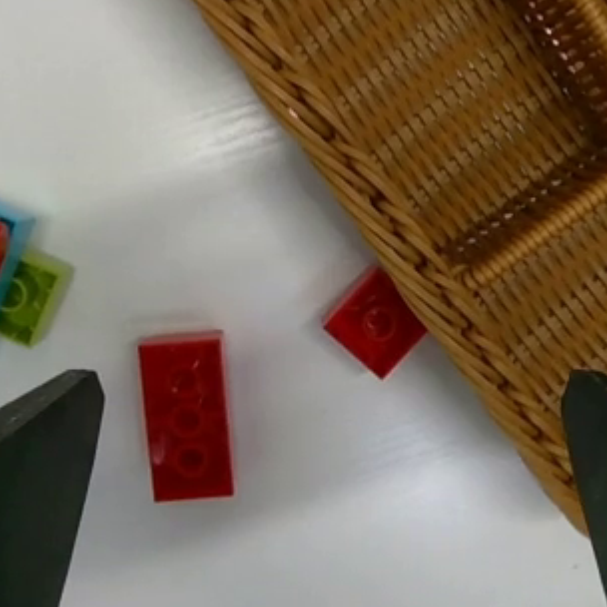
Query: If the arm must grab whichever item is horizontally nearer the left edge of the image, which does it take, the green brick at 42,276 or the red lego at 180,366?
Options: the green brick | the red lego
Result: the green brick
Query: If the red lego at 180,366 and the green brick at 42,276 were accidentally swapped, on which side of the green brick at 42,276 would the red lego at 180,366 then be, right or left?
Options: left | right
Result: left
